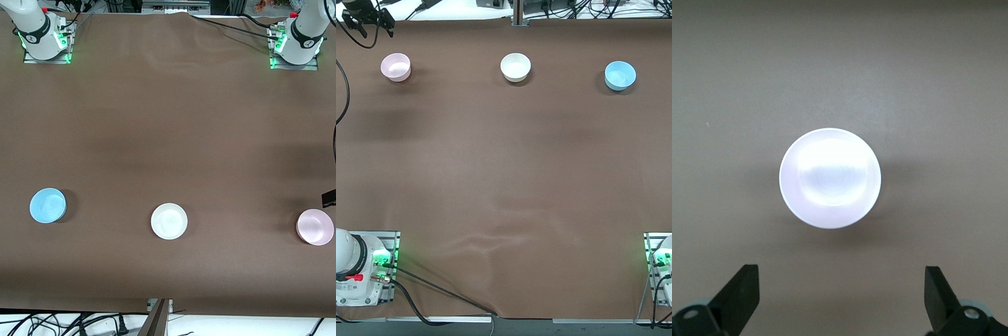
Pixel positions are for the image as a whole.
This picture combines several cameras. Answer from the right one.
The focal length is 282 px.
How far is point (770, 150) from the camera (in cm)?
36.7
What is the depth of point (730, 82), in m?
0.358
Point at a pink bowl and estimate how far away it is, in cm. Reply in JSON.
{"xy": [830, 178], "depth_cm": 37.3}
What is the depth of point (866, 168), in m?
0.369
